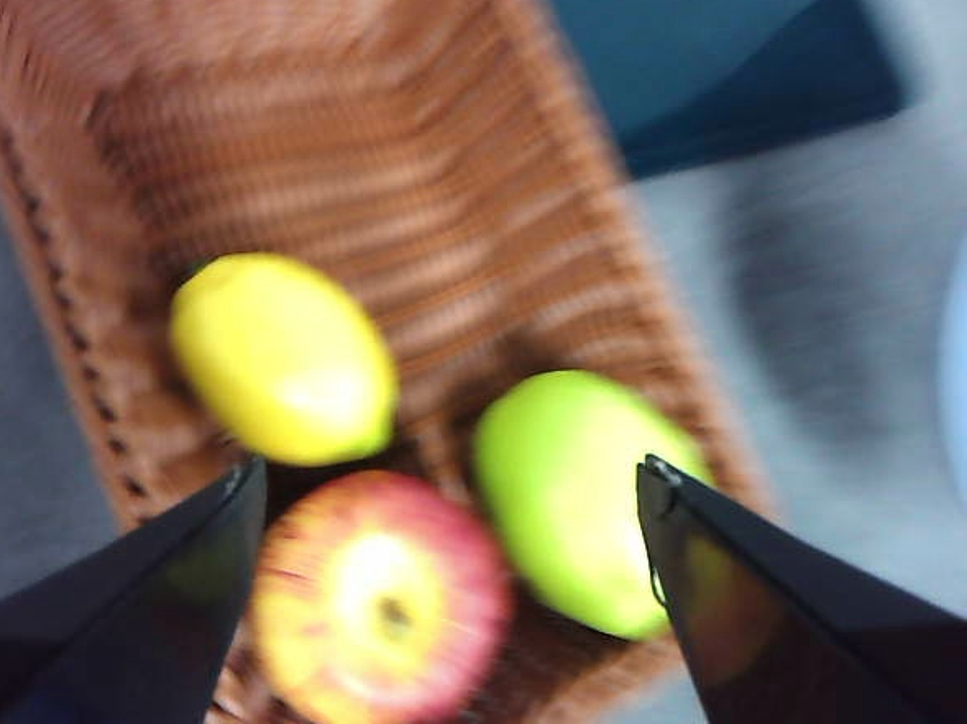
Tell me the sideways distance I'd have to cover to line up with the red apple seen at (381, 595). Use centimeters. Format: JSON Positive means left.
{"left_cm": 2.1}
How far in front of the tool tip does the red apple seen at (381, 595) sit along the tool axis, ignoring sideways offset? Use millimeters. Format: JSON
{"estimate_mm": 63}
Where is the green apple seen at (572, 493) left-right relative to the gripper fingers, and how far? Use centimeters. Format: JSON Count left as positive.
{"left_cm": -3.6}
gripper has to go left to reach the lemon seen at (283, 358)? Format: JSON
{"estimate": true}
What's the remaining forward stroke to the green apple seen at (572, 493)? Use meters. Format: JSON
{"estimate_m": 0.094}
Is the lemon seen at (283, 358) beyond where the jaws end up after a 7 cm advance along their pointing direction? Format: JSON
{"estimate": true}
